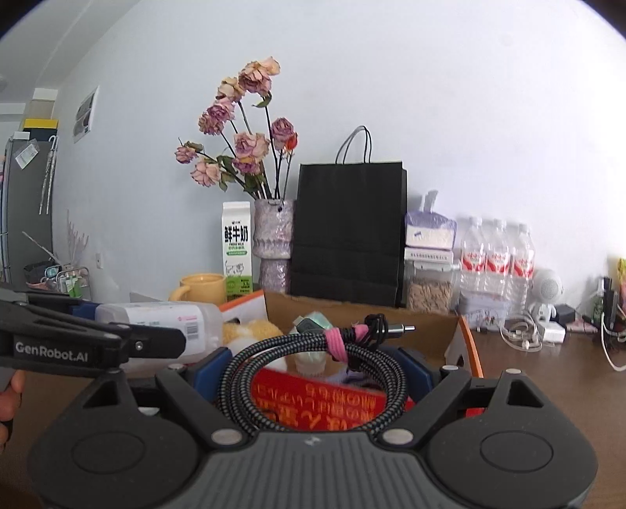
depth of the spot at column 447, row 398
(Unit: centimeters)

7.0 cm.

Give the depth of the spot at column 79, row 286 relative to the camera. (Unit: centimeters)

It's 131.7 cm away.

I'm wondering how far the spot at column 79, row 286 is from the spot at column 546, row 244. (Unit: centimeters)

It's about 211.3 cm.

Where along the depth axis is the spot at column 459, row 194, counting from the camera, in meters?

I'd say 0.606 m.

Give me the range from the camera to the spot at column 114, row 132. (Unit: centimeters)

Roughly 113.3 cm from the viewpoint.

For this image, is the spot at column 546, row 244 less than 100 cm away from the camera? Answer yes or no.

yes

